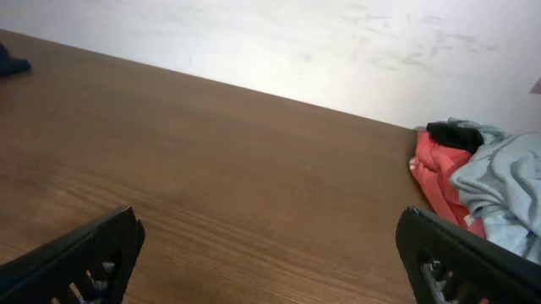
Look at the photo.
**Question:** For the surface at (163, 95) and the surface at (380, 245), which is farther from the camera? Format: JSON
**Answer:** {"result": "surface at (163, 95)"}

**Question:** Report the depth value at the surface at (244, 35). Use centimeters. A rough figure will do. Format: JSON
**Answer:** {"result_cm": 58}

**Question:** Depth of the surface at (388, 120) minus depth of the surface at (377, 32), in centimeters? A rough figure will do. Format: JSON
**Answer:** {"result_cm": 8}

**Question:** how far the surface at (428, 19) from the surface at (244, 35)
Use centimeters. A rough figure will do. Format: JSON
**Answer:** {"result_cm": 35}

